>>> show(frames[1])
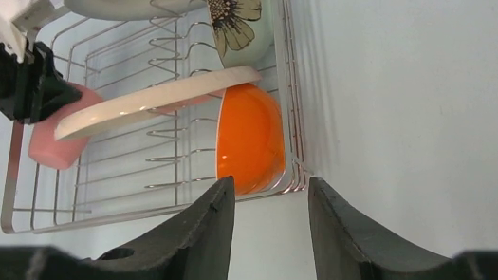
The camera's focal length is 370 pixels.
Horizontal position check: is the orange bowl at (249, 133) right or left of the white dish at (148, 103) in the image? right
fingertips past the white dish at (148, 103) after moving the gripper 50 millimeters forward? no
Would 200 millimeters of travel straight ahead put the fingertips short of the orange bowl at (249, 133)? no
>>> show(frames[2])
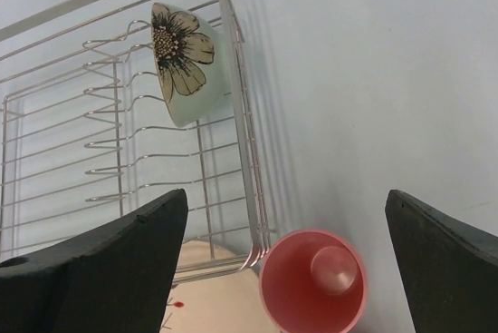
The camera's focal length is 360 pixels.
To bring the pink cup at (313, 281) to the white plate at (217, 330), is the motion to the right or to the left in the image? left
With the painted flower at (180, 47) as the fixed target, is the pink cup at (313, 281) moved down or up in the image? up
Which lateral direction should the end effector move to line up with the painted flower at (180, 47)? left
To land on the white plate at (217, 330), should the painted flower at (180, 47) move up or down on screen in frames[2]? down
